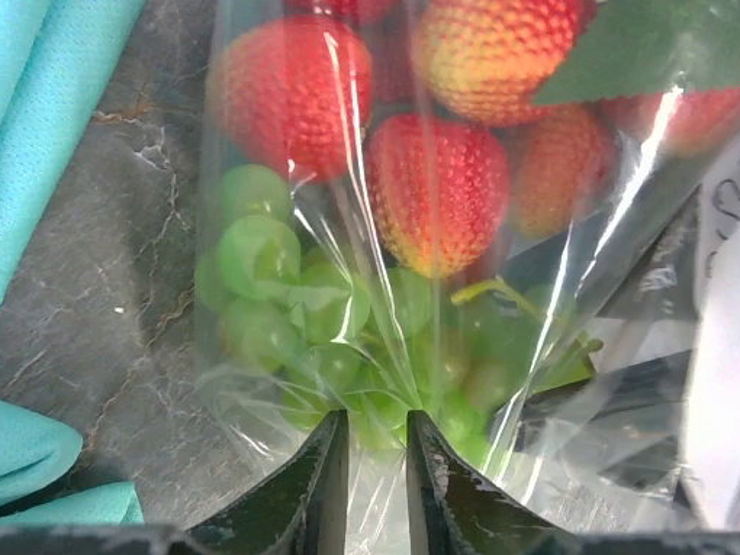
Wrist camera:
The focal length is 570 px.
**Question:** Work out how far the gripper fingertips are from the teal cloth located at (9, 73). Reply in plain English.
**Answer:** The Euclidean distance from the gripper fingertips to the teal cloth located at (9, 73) is 0.109 meters.

